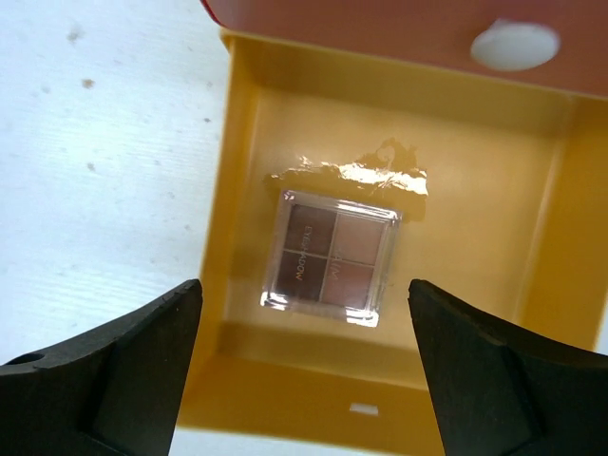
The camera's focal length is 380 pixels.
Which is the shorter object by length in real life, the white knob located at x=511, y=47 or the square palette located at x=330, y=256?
the white knob
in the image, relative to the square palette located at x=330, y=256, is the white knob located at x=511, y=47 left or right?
right
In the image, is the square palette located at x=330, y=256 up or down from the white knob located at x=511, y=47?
down
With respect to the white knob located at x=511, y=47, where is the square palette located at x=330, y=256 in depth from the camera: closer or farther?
farther
